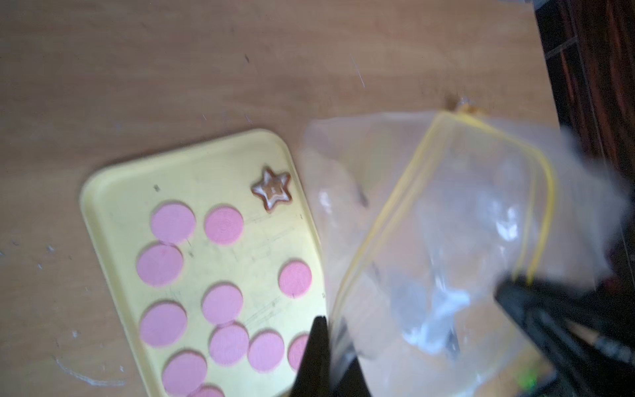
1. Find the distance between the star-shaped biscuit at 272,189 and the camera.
about 29 cm
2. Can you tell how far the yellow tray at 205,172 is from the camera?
about 27 cm
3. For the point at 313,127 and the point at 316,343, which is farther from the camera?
the point at 313,127
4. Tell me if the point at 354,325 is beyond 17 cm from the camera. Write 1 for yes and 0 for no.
1
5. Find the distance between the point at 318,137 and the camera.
about 32 cm
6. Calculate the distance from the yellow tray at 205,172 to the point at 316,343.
about 25 cm
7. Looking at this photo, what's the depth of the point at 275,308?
about 28 cm
